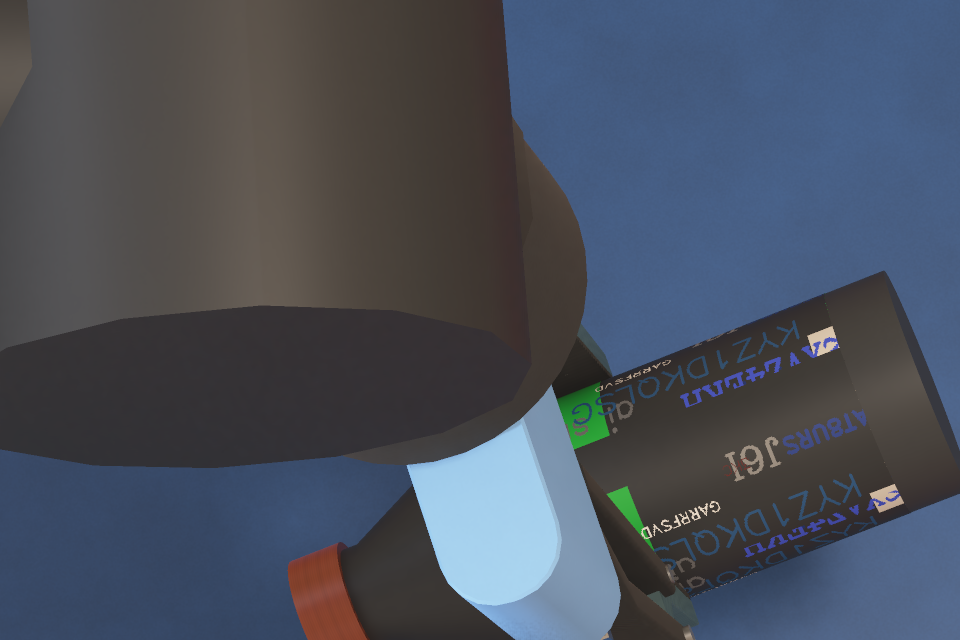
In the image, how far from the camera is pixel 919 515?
117.2cm

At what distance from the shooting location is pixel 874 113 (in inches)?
47.49

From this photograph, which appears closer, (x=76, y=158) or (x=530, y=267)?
(x=76, y=158)

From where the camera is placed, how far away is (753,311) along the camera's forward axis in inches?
46.94

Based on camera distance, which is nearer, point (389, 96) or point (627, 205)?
point (389, 96)

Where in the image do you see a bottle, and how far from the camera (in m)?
(699, 464), 0.949 m

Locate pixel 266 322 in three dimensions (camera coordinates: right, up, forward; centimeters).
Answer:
(-3.4, 0.0, 64.2)

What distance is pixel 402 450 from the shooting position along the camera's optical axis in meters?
0.788

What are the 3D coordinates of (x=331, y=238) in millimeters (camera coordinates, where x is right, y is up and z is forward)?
(-23, 13, 641)

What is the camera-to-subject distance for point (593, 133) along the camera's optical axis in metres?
1.211

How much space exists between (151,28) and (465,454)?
176 mm

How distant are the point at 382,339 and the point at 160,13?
2.48 inches

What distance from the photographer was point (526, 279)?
759 millimetres

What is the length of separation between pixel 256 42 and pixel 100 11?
2.6 cm

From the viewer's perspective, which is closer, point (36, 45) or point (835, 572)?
point (36, 45)

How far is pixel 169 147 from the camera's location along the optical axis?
641 mm

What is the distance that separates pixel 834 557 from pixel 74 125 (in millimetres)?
558

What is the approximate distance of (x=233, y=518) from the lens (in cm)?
118.7
